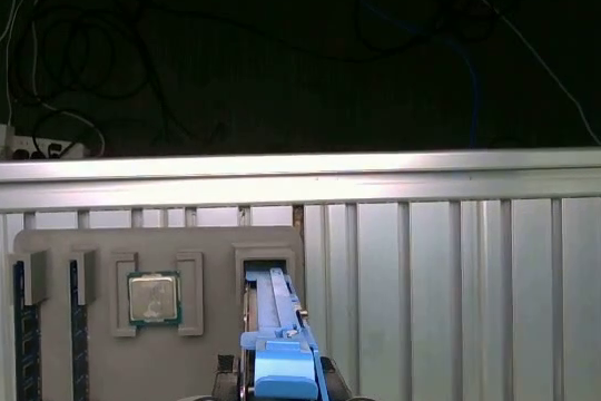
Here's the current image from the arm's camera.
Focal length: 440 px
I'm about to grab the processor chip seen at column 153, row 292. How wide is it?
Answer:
about 0.035 meters
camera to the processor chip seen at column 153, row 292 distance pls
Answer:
about 0.307 meters
